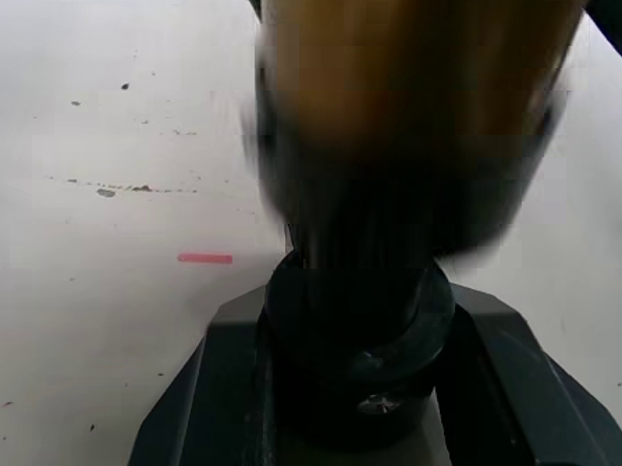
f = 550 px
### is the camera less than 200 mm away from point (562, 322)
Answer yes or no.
Yes

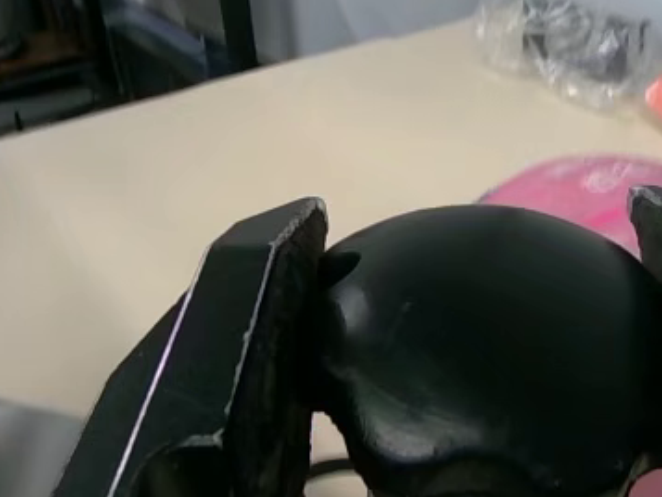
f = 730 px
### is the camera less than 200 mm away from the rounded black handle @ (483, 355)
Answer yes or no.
Yes

